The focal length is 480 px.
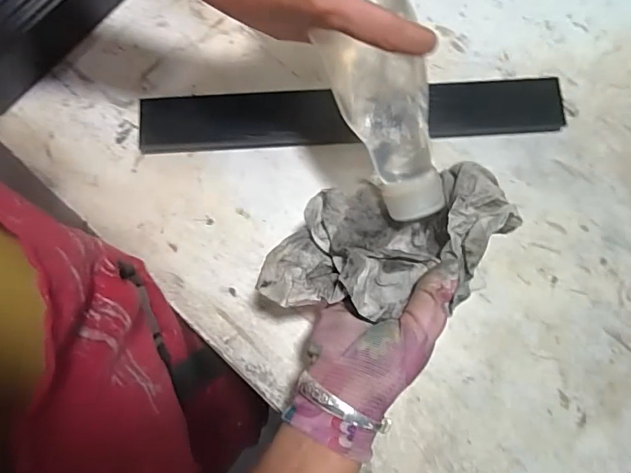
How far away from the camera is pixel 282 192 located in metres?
0.44

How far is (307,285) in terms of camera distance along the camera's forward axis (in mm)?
326

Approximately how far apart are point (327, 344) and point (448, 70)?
302 millimetres

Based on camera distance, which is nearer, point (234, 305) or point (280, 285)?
point (280, 285)

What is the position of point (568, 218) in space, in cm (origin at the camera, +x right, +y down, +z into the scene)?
(23.1, -1.7, 43.8)

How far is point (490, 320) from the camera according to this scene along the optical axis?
419 mm

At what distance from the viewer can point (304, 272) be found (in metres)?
0.33

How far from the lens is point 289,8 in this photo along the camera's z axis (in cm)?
26.3

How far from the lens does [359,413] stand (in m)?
0.30

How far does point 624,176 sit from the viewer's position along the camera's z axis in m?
0.45

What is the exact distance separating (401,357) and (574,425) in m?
0.21

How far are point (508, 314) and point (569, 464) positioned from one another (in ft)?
0.42

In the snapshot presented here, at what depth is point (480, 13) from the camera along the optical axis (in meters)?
0.48

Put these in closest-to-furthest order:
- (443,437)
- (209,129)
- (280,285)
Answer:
(280,285) → (443,437) → (209,129)

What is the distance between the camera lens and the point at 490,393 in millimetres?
406

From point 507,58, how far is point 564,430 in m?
0.34

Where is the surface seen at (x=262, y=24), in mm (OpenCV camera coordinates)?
(-32, -127, 287)

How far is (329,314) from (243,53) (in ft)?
0.93

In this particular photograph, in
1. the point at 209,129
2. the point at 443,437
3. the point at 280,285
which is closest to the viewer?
the point at 280,285

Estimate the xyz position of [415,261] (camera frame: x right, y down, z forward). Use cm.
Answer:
(7.0, 1.8, 33.6)

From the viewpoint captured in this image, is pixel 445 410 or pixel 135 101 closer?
pixel 445 410

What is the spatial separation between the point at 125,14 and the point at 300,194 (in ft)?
0.86

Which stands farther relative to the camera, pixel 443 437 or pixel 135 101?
pixel 135 101
